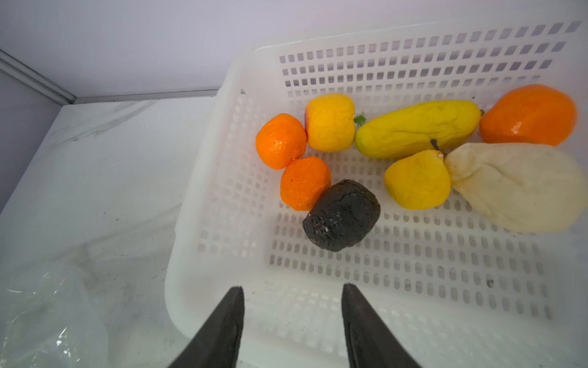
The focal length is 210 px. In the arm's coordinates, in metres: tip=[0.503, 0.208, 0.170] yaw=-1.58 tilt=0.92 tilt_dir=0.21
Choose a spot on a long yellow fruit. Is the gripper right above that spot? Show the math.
Long yellow fruit: at (399, 134)
Where the gripper would land: (324, 285)
Gap right in the image ≈ 0.090 m
Gap up in the image ≈ 0.129 m
Image right, in the arm's axes = (cos(yaw), sin(yaw)) = (cos(-1.58), sin(-1.58)) = (-0.009, -1.000)
Image up, in the arm's axes = (-sin(yaw), cos(yaw)) = (1.000, -0.009)
Move = gap right * image right + gap up * image up = 0.090 * (-0.009, -1.000) + 0.129 * (1.000, -0.009) = (0.128, -0.091) m
Goal = tip + move = (0.503, 0.208) + (0.128, -0.091) = (0.631, 0.117) m
Length of the move = sqrt(0.128^2 + (-0.091)^2) = 0.157 m
Lined up (within 0.02 m)? 0.157 >= 0.02, so no
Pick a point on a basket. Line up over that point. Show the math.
Basket: at (476, 292)
Where the gripper would land: (324, 285)
Gap right in the image ≈ 0.137 m
Gap up in the image ≈ -0.005 m
Image right, in the arm's axes = (cos(yaw), sin(yaw)) = (cos(-1.58), sin(-1.58)) = (-0.009, -1.000)
Image up, in the arm's axes = (-sin(yaw), cos(yaw)) = (1.000, -0.009)
Move = gap right * image right + gap up * image up = 0.137 * (-0.009, -1.000) + (-0.005) * (1.000, -0.009) = (-0.006, -0.137) m
Goal = tip + move = (0.503, 0.208) + (-0.006, -0.137) = (0.497, 0.071) m
Length of the move = sqrt((-0.006)^2 + (-0.137)^2) = 0.137 m
Lined up before moving (within 0.02 m)? 0.137 >= 0.02, so no
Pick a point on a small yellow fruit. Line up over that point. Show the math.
Small yellow fruit: at (417, 179)
Where the gripper would land: (324, 285)
Gap right in the image ≈ 0.095 m
Gap up in the image ≈ 0.081 m
Image right, in the arm's axes = (cos(yaw), sin(yaw)) = (cos(-1.58), sin(-1.58)) = (-0.009, -1.000)
Image up, in the arm's axes = (-sin(yaw), cos(yaw)) = (1.000, -0.009)
Move = gap right * image right + gap up * image up = 0.095 * (-0.009, -1.000) + 0.081 * (1.000, -0.009) = (0.080, -0.096) m
Goal = tip + move = (0.503, 0.208) + (0.080, -0.096) = (0.583, 0.112) m
Length of the move = sqrt(0.080^2 + (-0.096)^2) = 0.125 m
Lined up before moving (within 0.02 m)? 0.125 >= 0.02, so no
